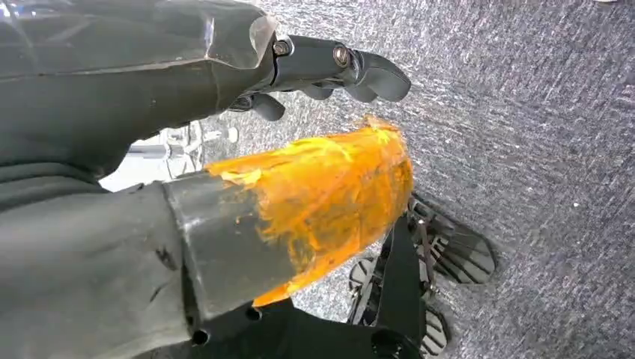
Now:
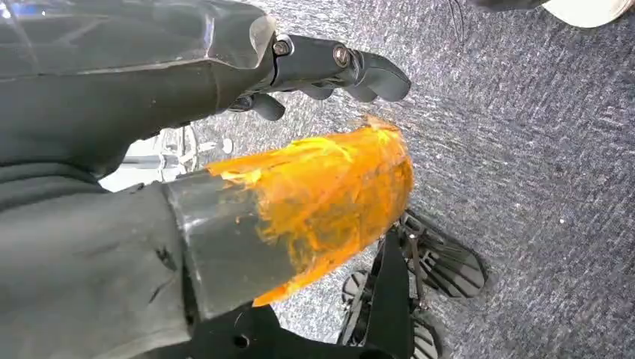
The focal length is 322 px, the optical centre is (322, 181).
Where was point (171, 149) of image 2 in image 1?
[176, 139]
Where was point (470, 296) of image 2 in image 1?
[480, 282]
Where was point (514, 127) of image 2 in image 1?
[526, 109]
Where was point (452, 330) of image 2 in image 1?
[461, 316]
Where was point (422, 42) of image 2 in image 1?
[431, 24]
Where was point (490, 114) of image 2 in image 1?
[502, 96]
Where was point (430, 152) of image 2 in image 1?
[440, 137]
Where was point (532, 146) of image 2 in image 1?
[545, 129]
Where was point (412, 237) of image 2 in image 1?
[421, 222]
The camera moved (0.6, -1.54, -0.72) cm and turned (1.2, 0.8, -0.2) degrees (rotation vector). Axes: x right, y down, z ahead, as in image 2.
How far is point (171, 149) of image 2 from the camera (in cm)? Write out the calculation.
Match in image 1: (176, 139)
Lens distortion: small
With the camera's turn undone = (176, 139) rotated by (-1.2, -0.8, 0.2) degrees = (171, 145)
Parallax in y = 145 − 149 = -4 px, too small to triangulate
Depth ≈ 121.5 cm
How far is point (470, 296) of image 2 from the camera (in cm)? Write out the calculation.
Match in image 1: (480, 282)
Lens distortion: small
With the camera's turn undone = (480, 282) rotated by (-1.2, -0.8, 0.2) degrees = (475, 289)
Parallax in y = 289 − 296 = -7 px, too small to triangulate
Depth ≈ 58.3 cm
